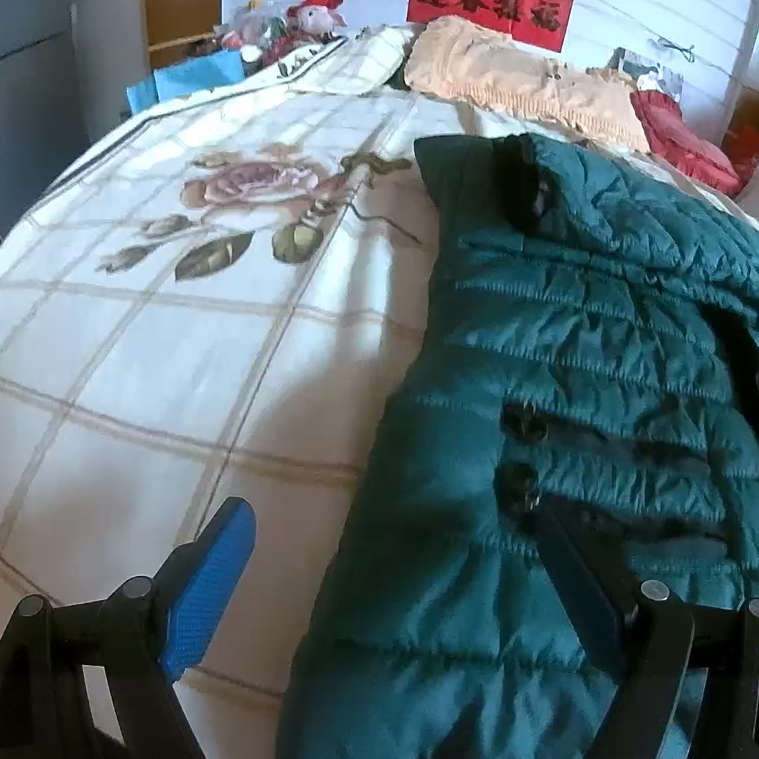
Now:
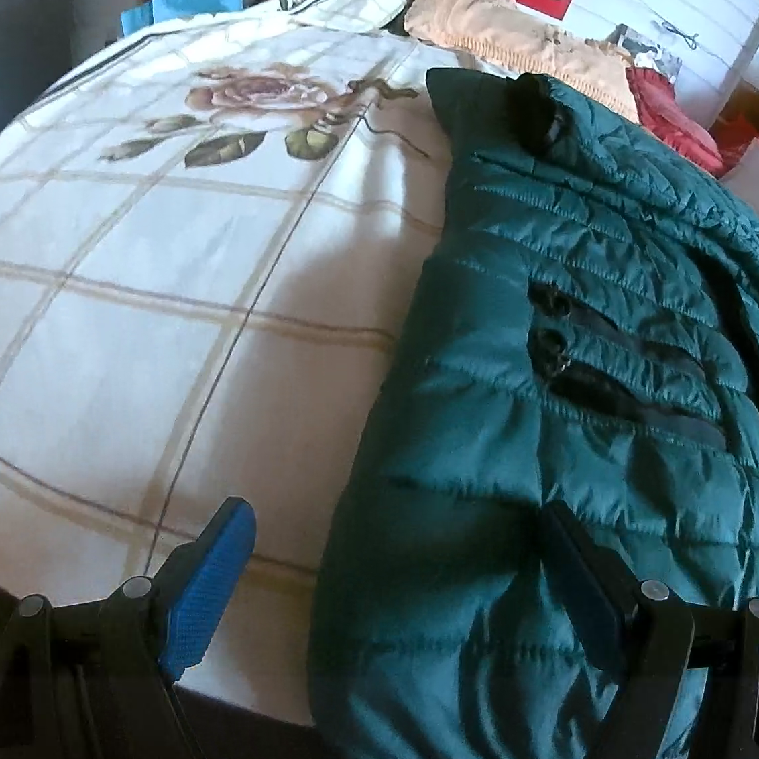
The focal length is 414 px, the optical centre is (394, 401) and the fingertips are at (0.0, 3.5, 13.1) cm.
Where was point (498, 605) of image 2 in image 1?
[442, 745]
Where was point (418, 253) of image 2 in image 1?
[397, 368]
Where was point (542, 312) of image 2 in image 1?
[515, 440]
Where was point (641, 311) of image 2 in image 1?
[640, 404]
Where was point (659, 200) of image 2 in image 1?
[662, 262]
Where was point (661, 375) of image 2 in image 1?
[654, 484]
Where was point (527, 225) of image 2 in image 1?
[510, 326]
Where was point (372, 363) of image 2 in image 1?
[342, 503]
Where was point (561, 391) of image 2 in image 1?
[530, 529]
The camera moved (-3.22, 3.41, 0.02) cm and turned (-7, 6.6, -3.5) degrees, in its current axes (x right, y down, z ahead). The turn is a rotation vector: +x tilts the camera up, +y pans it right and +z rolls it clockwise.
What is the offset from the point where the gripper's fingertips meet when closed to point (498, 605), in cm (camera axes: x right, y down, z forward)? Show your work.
Match in image 1: (442, 745)
Lens distortion: large, but it mostly cancels out here
Without the rotation = (442, 745) rotated by (7, -6.6, 3.5) degrees = (374, 667)
Parallax in x = 374 − 498 = -124 px
Pixels from centre = 374 − 394 = -20 px
Depth = (focal length × move right − pixels from centre × move ahead) ÷ parallax = (414 × (-3.22) − (-20) × 0.02) ÷ (-124) = (-1333.08 − (-0.4)) ÷ (-124) = -1332.68 ÷ (-124) = 10.7 cm
Right of the camera ≈ 3.0 cm
Down from the camera ≈ 5.9 cm
From the fingertips = (right, down, depth) − fingertips = (3.0, 5.9, 10.7) − (0.0, 3.5, 13.1) = (3.0, 2.4, -2.4) cm
Between the fingers? maybe
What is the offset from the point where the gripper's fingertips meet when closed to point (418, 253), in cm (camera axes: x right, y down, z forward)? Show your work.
Match in image 1: (397, 368)
Lens distortion: small
Without the rotation = (397, 368) rotated by (7, -6.6, 3.5) degrees = (352, 315)
Parallax in x = 352 − 418 = -66 px
Pixels from centre = 352 − 394 = -42 px
Depth = (focal length × move right − pixels from centre × move ahead) ÷ parallax = (414 × (-3.22) − (-42) × 0.02) ÷ (-66) = (-1333.08 − (-0.84)) ÷ (-66) = -1332.24 ÷ (-66) = 20.2 cm
Right of the camera ≈ 1.2 cm
Down from the camera ≈ -7.6 cm
From the fingertips = (right, down, depth) − fingertips = (1.2, -7.6, 20.2) − (0.0, 3.5, 13.1) = (1.2, -11.1, 7.1) cm
Between the fingers? no
